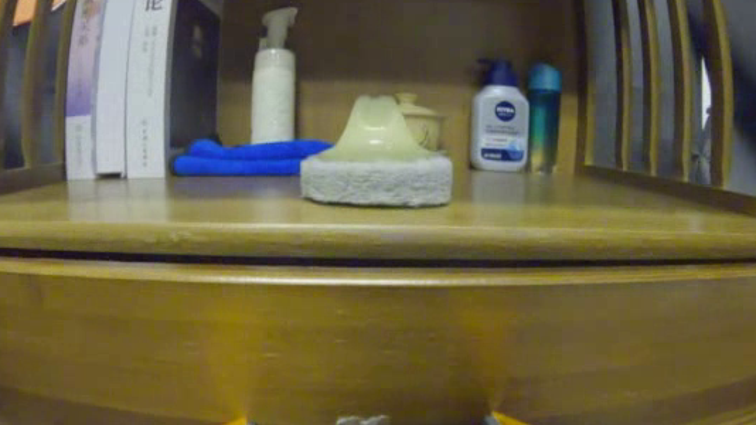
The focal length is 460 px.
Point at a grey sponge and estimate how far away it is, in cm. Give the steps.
Location: (341, 182)
Opposite edges: (302, 180), (452, 180)
Size in the image = 452 - 302 = 150 px
Physical size ≈ 6.6 cm
Depth = focal length * physical size / size in the image = 460 * 6.6 / 150 = 20.2 cm
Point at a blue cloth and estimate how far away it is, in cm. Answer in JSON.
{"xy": [273, 157], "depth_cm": 34.8}
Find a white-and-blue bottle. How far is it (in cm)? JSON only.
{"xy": [500, 104], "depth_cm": 44.2}
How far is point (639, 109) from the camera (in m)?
0.369
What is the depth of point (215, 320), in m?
0.131
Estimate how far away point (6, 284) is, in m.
0.125
